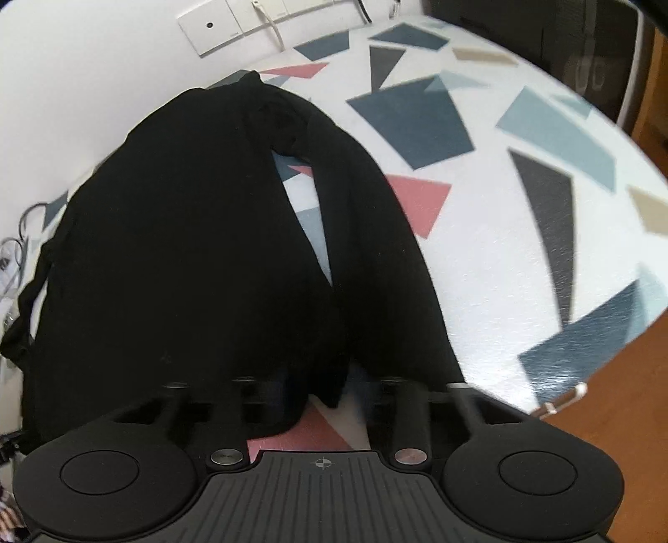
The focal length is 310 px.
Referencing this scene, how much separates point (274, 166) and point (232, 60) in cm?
38.1

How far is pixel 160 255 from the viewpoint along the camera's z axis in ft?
0.79

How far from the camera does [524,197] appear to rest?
0.19 metres

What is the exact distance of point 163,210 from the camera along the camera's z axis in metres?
0.27

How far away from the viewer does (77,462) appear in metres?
0.04

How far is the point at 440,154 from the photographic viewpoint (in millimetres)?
225

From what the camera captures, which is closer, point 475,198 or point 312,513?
point 312,513

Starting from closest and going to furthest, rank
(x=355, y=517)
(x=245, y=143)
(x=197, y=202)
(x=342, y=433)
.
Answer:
(x=355, y=517) < (x=342, y=433) < (x=197, y=202) < (x=245, y=143)

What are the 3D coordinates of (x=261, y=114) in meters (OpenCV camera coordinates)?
(-0.066, -0.200, 0.307)

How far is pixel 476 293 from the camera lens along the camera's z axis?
0.17 meters

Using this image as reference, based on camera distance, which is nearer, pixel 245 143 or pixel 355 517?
pixel 355 517

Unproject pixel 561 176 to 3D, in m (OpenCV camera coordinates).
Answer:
(0.192, -0.093, 0.182)

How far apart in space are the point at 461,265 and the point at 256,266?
5.16 inches

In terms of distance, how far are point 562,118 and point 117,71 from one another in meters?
0.67

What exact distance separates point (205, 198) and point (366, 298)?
0.567 feet

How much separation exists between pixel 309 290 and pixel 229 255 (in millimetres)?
71

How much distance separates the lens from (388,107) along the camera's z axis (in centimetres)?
27.1

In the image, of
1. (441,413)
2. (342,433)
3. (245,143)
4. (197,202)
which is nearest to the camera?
(441,413)

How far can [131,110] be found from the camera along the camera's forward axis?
1.468ft

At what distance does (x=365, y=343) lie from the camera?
0.15 metres

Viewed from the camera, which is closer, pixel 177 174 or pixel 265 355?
pixel 265 355

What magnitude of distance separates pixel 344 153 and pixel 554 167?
0.17 m

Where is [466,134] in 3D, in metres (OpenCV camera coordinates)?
(0.127, -0.139, 0.228)
